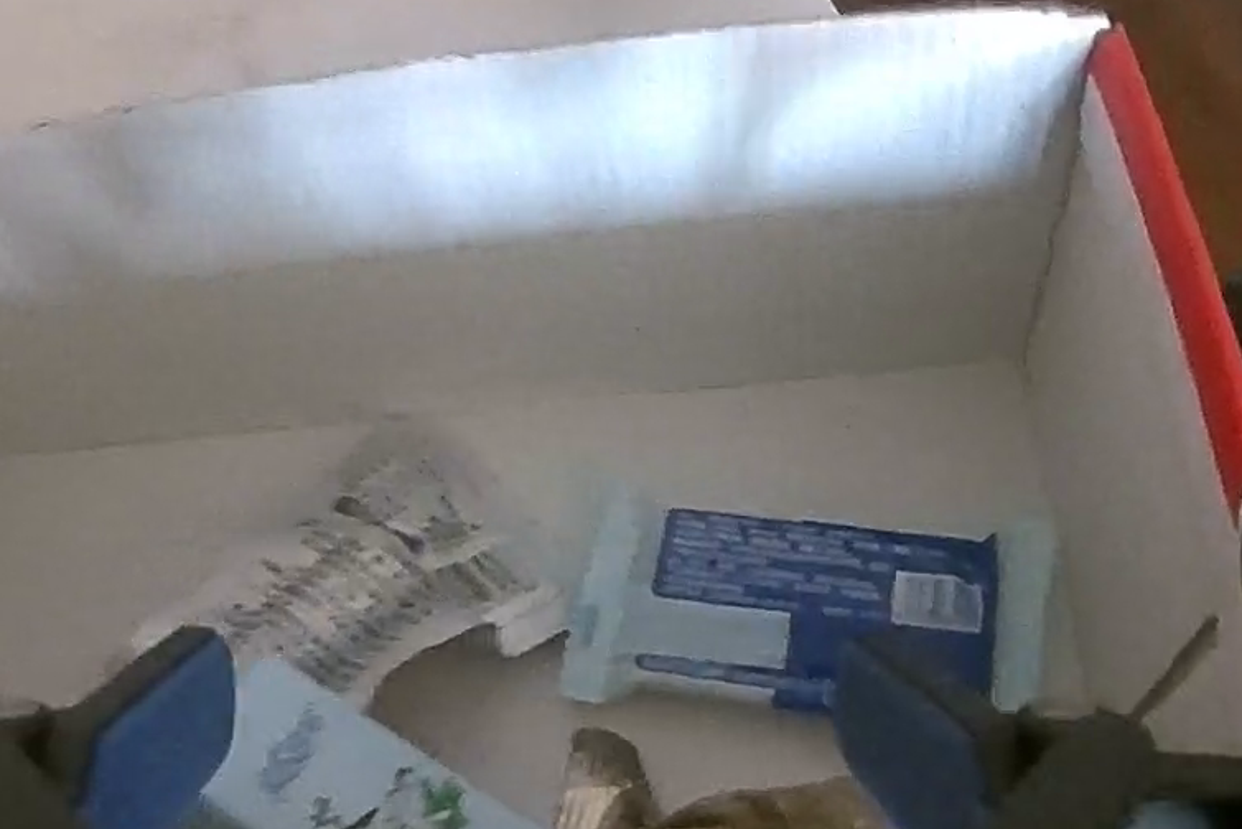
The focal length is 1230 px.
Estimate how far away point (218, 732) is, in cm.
12.2
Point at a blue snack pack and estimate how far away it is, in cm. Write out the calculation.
Location: (699, 602)
Endpoints: (579, 594), (997, 612)
Size in the image = √((997 - 579)² + (612 - 594)²) = 418 px
Actual size ≈ 8.8 cm
Distance from the camera = focal length · actual size / size in the image = 1230 · 8.8 / 418 = 25.9 cm
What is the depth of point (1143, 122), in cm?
18.7
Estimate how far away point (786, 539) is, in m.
0.25
